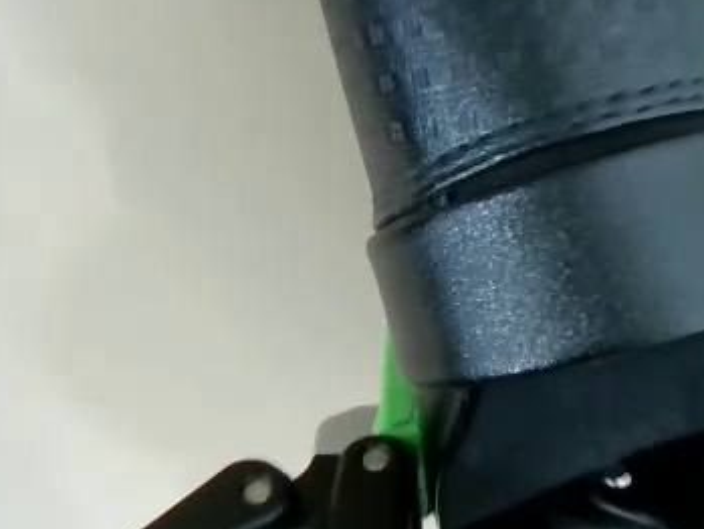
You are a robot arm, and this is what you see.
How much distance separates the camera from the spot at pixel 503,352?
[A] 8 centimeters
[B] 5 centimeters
A

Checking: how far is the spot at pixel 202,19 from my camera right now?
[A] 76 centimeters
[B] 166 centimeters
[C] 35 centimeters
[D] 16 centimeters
D

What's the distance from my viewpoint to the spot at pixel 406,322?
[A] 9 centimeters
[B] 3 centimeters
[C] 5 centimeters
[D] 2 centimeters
A

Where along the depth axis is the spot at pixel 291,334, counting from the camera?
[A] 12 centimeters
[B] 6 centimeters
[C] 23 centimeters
C

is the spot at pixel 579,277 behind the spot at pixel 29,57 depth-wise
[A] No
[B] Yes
A

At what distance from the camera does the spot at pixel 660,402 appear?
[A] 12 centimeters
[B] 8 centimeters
B

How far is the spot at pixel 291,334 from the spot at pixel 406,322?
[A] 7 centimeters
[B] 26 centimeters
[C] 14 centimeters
C

